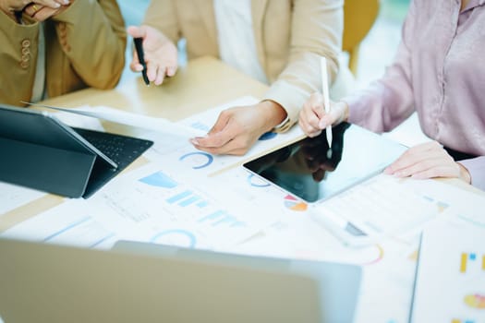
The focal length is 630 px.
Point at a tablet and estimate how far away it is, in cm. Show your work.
Location: (322, 167)
Edge pixels: (250, 171), (406, 147)
Size in the image = √((406 - 250)² + (171 - 147)²) = 158 px
Physical size ≈ 23.4 cm
Distance = focal length · physical size / size in the image = 630 · 23.4 / 158 = 93.3 cm
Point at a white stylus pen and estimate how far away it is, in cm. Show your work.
Location: (326, 101)
Edge pixels: (322, 56), (330, 157)
Size in the image = √((330 - 322)² + (157 - 56)²) = 101 px
Physical size ≈ 15.6 cm
Distance = focal length · physical size / size in the image = 630 · 15.6 / 101 = 97.3 cm
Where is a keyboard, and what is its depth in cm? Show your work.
Location: (114, 153)
Edge pixels: (83, 196), (132, 137)
Size in the image = √((132 - 83)² + (196 - 137)²) = 77 px
Physical size ≈ 12.1 cm
Distance = focal length · physical size / size in the image = 630 · 12.1 / 77 = 99.0 cm
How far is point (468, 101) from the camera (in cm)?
99.6
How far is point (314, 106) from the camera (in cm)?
99.4
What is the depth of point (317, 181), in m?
0.893
